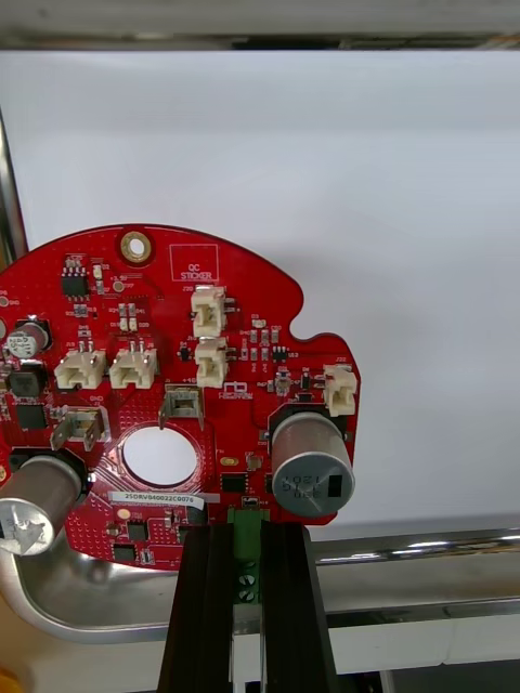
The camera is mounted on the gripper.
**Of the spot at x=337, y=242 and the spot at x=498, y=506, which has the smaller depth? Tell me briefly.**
The spot at x=337, y=242 is in front.

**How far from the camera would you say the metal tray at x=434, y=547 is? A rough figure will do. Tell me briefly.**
Around 21 cm.

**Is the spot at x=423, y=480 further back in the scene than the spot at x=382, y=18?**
Yep

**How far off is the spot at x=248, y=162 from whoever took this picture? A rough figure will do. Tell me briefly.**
That's 15 cm.

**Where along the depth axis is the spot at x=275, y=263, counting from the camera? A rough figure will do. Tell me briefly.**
Roughly 16 cm.

